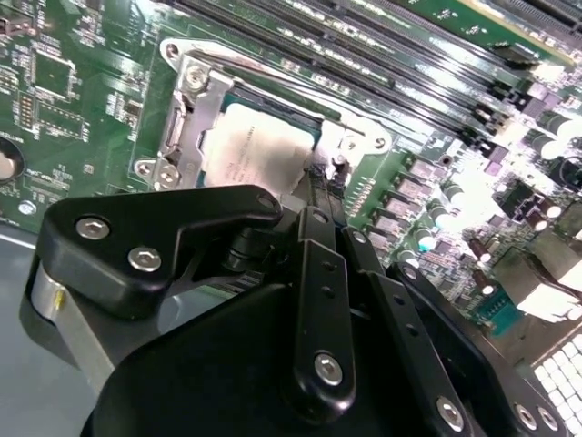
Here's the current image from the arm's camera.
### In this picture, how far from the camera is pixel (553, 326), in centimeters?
17.4 centimeters

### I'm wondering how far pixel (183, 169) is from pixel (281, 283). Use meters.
0.095 meters

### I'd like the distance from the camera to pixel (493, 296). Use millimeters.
199 millimeters

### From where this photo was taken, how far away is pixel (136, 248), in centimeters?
7.3 centimeters

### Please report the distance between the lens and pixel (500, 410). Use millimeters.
78 millimeters

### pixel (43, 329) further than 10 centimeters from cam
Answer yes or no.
no

